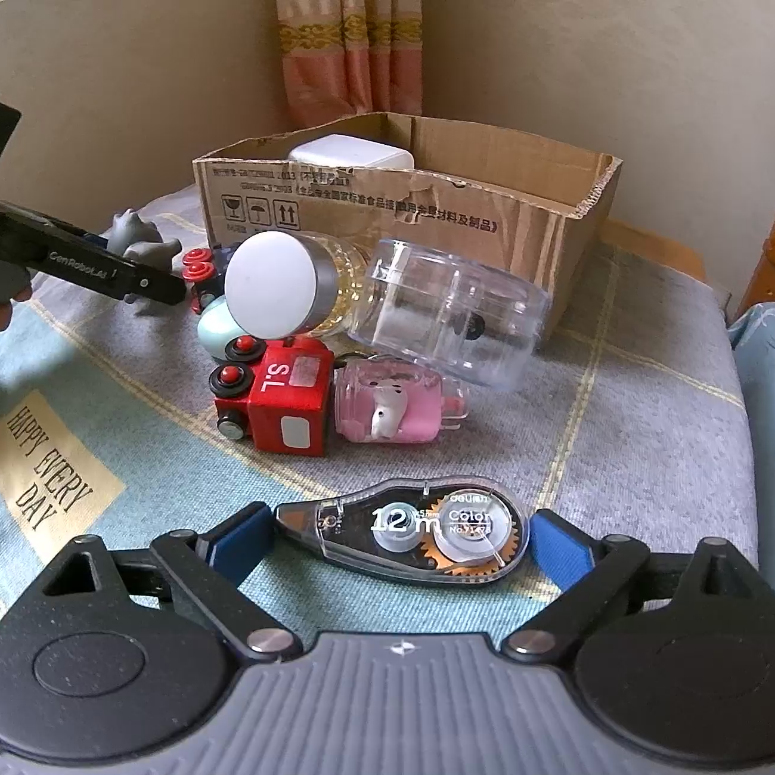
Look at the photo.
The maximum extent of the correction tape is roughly 7.9 cm.
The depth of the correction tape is 13.2 cm.
